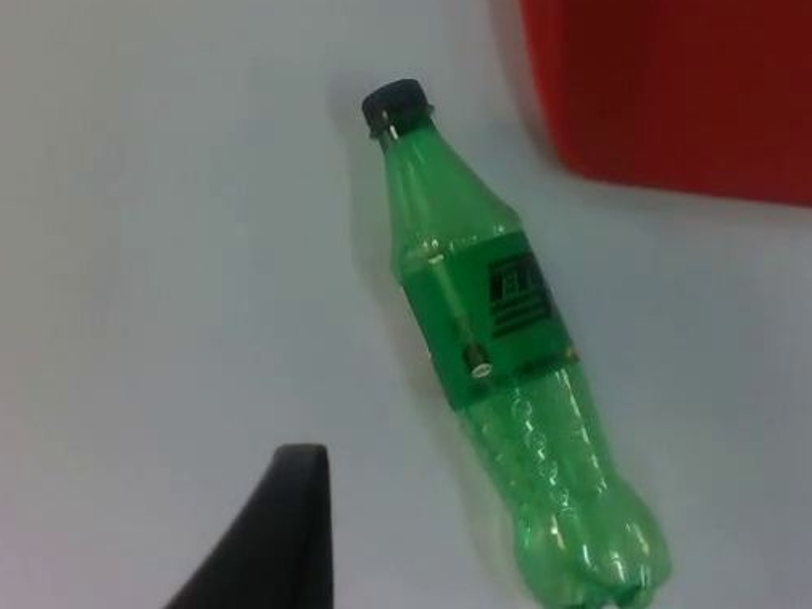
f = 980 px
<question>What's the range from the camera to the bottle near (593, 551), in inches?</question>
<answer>around 15.7 in</answer>
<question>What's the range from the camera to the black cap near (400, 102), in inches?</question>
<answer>around 17.3 in</answer>
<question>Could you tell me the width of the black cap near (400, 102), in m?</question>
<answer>around 0.018 m</answer>
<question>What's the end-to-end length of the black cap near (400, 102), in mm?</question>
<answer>around 29 mm</answer>
